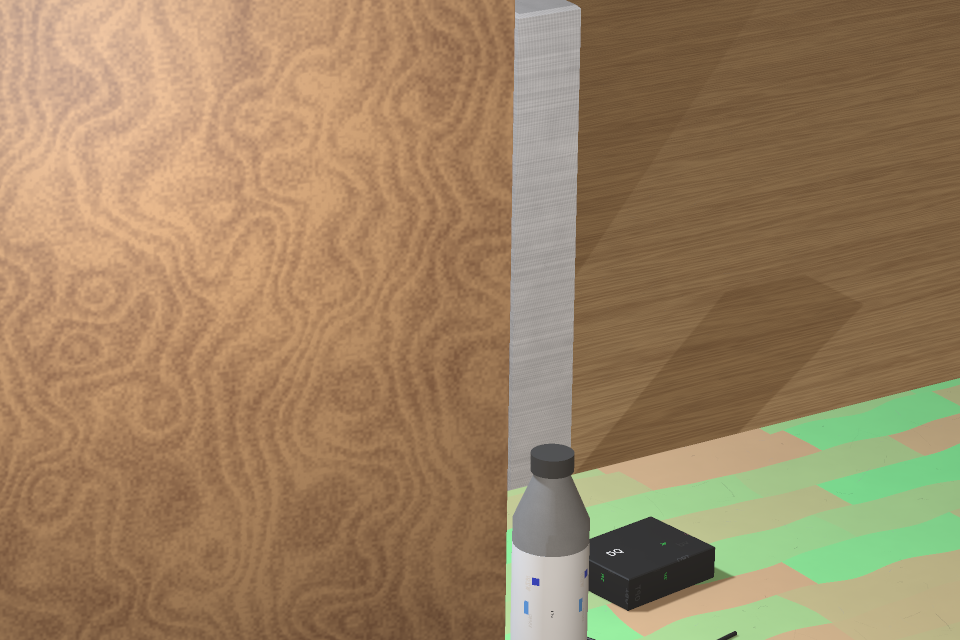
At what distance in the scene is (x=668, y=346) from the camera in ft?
14.51

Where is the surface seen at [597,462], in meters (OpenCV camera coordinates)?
(0.149, 0.181, 4.056)

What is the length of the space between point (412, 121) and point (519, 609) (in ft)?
1.78

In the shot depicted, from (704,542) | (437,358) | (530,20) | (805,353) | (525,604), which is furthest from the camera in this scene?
(805,353)

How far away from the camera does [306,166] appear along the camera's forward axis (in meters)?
1.75

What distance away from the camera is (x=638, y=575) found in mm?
2313

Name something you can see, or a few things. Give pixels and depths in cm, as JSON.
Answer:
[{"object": "box", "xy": [646, 563], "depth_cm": 233.2}]

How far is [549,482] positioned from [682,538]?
232mm

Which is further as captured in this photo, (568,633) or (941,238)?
(941,238)

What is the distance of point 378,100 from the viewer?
174.9 centimetres

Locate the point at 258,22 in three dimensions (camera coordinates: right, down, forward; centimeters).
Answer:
(-11.9, -15.9, 170.9)

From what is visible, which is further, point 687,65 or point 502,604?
point 687,65

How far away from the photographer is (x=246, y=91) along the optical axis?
5.644 feet

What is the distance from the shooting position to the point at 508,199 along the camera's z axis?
1798 mm

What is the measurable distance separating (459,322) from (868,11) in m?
4.28

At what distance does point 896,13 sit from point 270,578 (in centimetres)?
430.9

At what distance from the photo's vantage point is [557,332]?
139.31 inches

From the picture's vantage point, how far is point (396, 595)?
73.39 inches
